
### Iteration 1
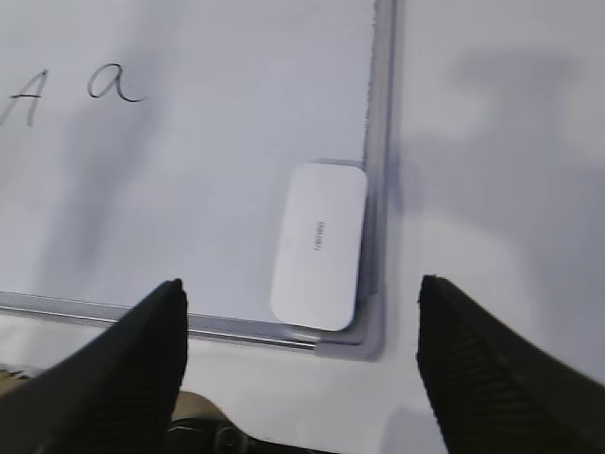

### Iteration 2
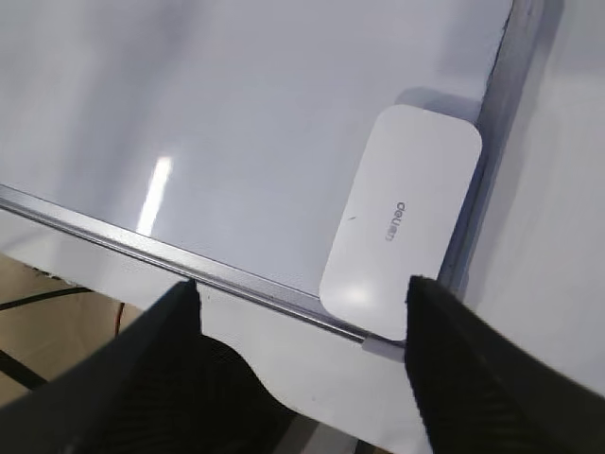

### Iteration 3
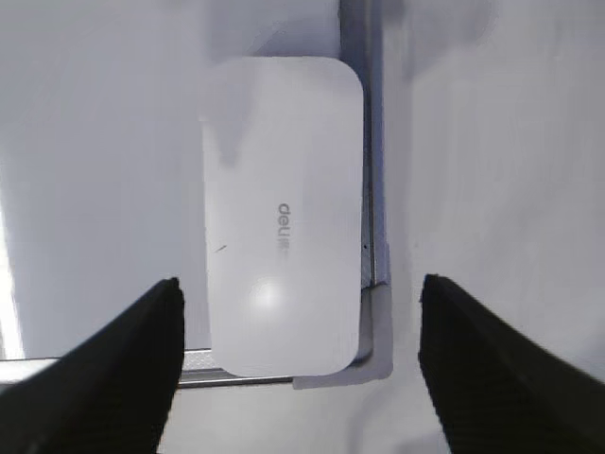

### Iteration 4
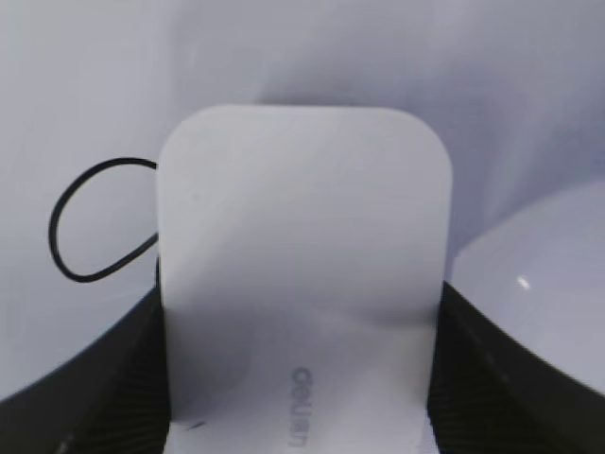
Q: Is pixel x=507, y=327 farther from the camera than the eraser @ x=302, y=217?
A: yes
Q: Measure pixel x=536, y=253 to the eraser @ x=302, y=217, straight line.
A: about 102 millimeters
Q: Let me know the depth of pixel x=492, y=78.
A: about 142 millimeters
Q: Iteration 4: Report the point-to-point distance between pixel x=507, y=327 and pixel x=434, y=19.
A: about 108 millimeters
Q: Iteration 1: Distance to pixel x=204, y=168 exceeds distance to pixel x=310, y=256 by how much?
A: about 84 millimeters
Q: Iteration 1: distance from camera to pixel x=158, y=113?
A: about 454 millimeters
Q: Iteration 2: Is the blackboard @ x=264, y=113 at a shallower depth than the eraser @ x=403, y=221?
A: no
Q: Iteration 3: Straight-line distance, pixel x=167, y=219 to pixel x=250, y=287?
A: about 58 millimeters
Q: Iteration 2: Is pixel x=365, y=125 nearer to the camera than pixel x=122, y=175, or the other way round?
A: pixel x=365, y=125
